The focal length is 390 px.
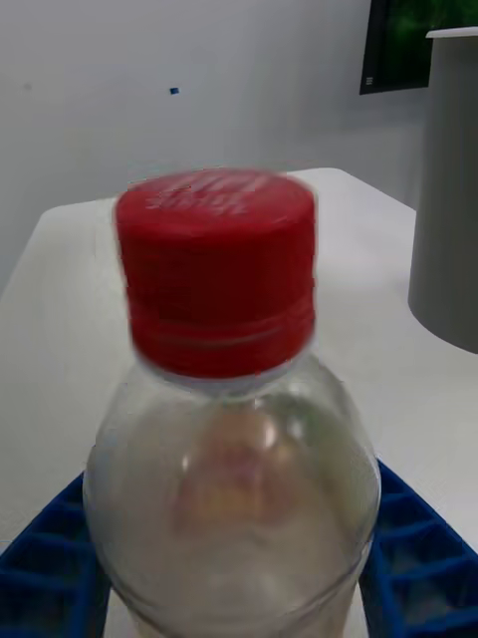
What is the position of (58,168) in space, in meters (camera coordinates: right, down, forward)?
(-0.666, -0.575, 1.462)

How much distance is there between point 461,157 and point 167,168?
146.4 centimetres

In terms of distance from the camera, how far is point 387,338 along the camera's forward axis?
0.36 m

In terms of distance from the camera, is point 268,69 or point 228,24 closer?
point 228,24

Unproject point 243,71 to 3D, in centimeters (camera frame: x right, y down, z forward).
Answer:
(3.2, -94.1, 145.7)

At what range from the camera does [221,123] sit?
1.54 m

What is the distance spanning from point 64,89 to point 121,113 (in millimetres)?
200

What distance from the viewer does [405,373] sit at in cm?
32.3

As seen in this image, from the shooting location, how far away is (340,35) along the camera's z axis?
1475 millimetres

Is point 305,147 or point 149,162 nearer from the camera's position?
point 149,162

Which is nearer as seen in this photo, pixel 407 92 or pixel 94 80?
pixel 94 80

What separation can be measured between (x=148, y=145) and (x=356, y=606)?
160.2 centimetres

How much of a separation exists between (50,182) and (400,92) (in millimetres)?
1502

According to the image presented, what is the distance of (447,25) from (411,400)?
4.857ft

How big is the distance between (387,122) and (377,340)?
1730mm

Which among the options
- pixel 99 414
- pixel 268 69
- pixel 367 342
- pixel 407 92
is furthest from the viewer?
pixel 407 92

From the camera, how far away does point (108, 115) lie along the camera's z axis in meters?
1.41

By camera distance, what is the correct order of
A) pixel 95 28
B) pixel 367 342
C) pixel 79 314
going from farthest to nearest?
pixel 95 28, pixel 79 314, pixel 367 342

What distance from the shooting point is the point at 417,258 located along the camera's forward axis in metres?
0.36

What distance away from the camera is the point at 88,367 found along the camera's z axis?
1.155 ft

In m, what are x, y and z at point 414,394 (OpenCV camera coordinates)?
(0.140, 0.057, 0.303)

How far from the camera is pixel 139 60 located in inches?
53.26

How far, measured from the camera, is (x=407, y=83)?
1.30m
